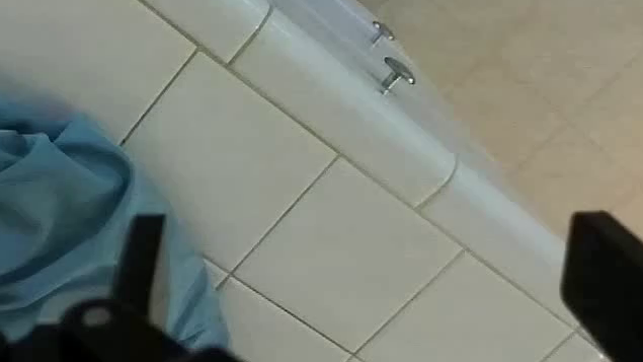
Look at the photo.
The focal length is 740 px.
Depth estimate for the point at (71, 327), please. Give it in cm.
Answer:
~11 cm
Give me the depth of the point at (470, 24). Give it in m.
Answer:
~1.44 m
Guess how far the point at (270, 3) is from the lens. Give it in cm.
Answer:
~43 cm
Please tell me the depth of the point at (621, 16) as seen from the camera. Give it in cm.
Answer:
~148 cm
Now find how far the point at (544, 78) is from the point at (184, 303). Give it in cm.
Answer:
~122 cm
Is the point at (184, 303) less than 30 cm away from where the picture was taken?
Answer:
No
